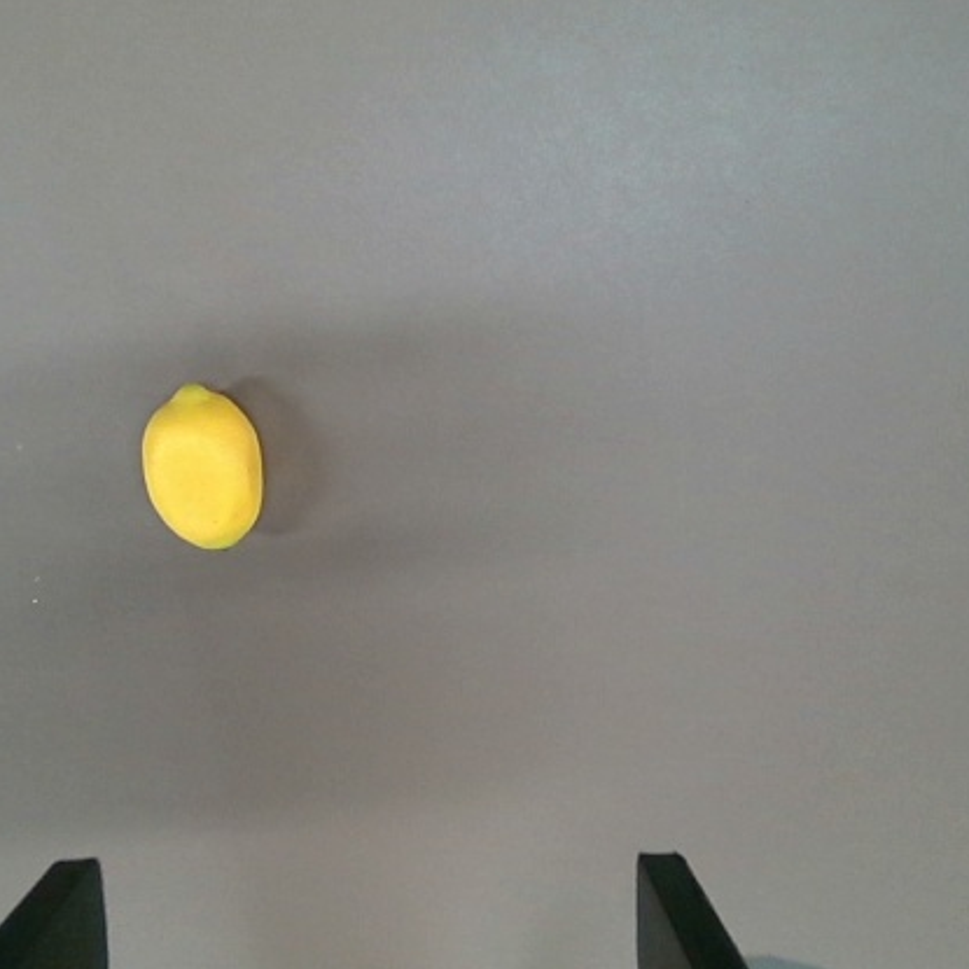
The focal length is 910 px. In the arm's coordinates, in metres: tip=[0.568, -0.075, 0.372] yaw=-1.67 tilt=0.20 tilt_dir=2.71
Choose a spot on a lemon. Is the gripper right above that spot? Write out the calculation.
Lemon: at (204, 463)
Going straight down, the gripper lands at: (446, 452)
Offset right in the picture ≈ -0.126 m
Offset up in the picture ≈ 0.005 m
Picture right, in the arm's axes = (cos(yaw), sin(yaw)) = (cos(-1.67), sin(-1.67)) = (-0.099, -0.995)
Picture up, in the arm's axes = (-sin(yaw), cos(yaw)) = (0.995, -0.099)
Move = offset right × picture right + offset up × picture up = -0.126 × (-0.099, -0.995) + 0.005 × (0.995, -0.099) = (0.017, 0.125) m
Target = tip + move = (0.568, -0.075) + (0.017, 0.125) = (0.585, 0.050) m
Distance to move = √(0.017² + 0.125²) = 0.126 m
Lined up (within 0.02 m)? 0.126 ≥ 0.02, so no
